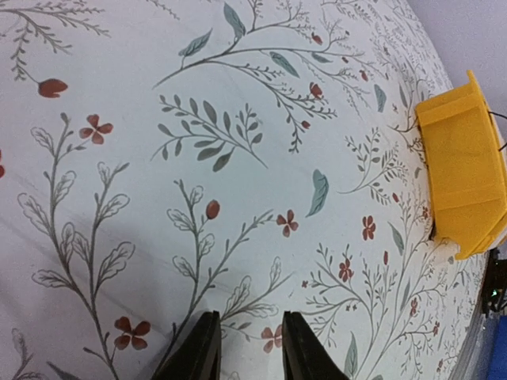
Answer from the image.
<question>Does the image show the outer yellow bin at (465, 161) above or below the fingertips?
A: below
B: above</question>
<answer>B</answer>
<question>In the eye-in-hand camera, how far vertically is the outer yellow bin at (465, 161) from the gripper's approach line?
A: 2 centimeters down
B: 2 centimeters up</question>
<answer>B</answer>
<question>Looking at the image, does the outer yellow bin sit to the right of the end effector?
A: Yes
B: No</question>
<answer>A</answer>
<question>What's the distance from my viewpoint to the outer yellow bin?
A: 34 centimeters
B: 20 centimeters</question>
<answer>B</answer>
